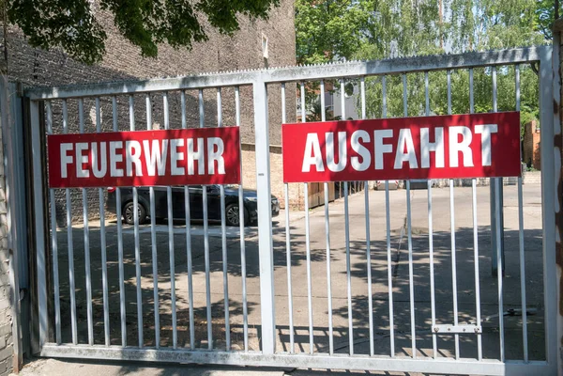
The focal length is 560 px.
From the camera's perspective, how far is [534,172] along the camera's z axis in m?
43.3

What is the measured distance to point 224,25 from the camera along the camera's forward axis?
8961 mm

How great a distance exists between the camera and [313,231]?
15.3 metres

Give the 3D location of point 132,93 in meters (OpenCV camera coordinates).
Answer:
(-1.24, -0.79, 4.71)

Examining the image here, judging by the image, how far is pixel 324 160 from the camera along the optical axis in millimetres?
4367

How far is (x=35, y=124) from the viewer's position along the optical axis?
5.00 meters

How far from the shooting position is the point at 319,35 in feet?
135

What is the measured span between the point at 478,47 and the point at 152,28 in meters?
28.1

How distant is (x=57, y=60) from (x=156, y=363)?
13.6 meters

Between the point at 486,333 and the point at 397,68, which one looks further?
the point at 486,333

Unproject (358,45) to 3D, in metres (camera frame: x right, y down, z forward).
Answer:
(5.56, -10.20, 40.50)

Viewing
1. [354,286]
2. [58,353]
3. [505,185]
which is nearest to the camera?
[58,353]

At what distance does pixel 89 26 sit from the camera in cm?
854

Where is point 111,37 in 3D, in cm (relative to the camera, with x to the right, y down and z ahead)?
(-571, -505, 1892)

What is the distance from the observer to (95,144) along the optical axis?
487 cm

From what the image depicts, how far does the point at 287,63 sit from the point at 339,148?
30262 millimetres

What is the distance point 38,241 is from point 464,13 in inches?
1381

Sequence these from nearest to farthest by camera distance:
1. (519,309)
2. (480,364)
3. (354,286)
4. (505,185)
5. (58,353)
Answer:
(480,364)
(58,353)
(519,309)
(354,286)
(505,185)

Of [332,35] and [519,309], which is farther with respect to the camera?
[332,35]

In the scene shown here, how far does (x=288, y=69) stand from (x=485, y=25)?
34505mm

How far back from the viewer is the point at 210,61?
26.0 metres

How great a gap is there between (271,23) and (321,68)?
28.7m

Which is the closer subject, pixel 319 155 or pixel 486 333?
pixel 319 155
